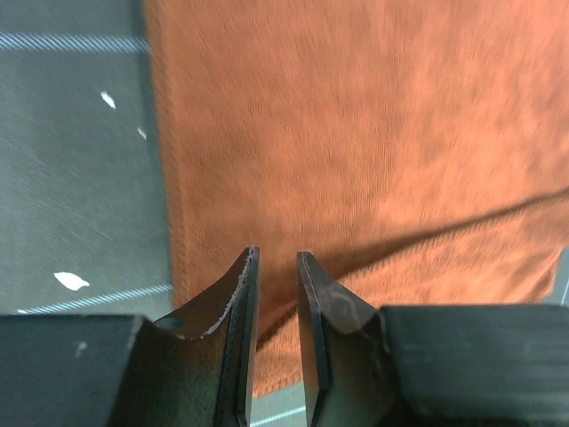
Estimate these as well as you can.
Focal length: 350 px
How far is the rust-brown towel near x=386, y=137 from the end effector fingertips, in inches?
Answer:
The fingertips are 3.7 in from the rust-brown towel.
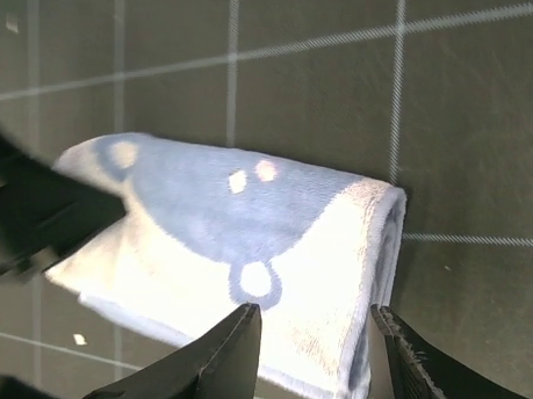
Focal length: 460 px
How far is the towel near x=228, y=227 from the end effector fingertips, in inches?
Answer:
The fingertips are 5.4 in from the towel near x=228, y=227.
